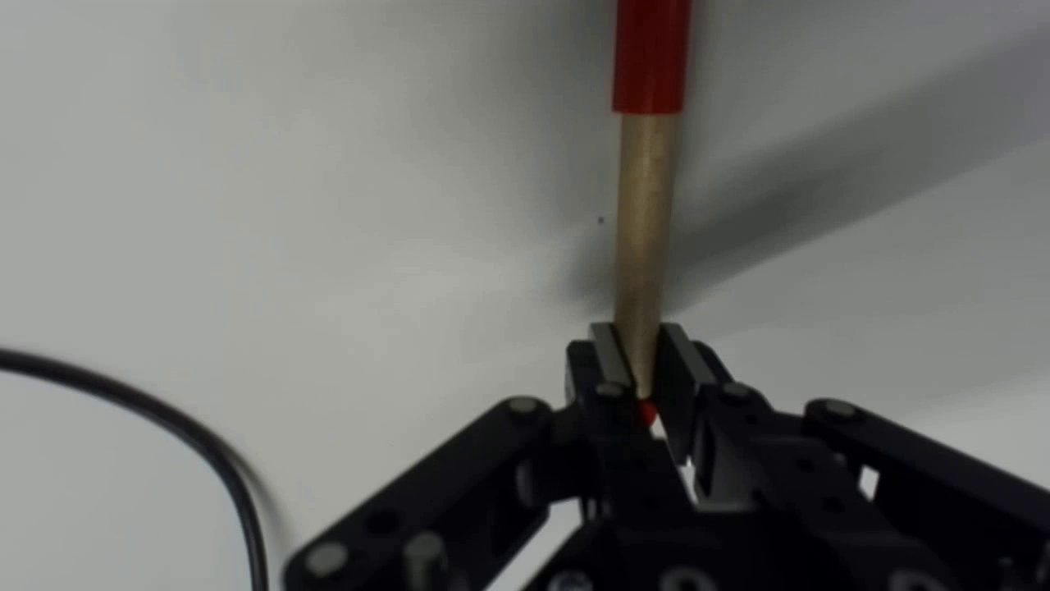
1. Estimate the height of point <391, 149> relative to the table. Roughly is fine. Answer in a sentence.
Its height is 0 millimetres.
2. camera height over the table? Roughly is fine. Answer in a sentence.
The camera is at 160 millimetres.
